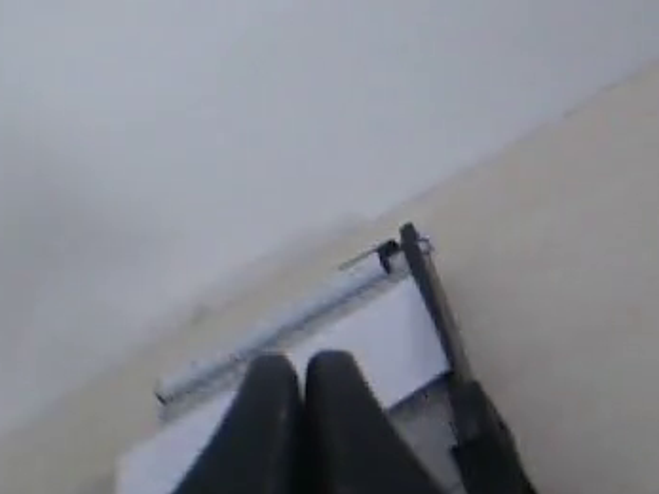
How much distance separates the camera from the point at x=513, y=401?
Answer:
About 46.7 centimeters from the camera.
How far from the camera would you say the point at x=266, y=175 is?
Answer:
About 68.5 centimeters.
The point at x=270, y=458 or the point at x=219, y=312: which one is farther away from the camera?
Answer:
The point at x=219, y=312 is farther.
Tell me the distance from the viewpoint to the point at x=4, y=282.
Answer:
71.4 centimeters.
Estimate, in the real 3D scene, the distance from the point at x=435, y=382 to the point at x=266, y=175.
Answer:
Just about 28.2 centimeters.
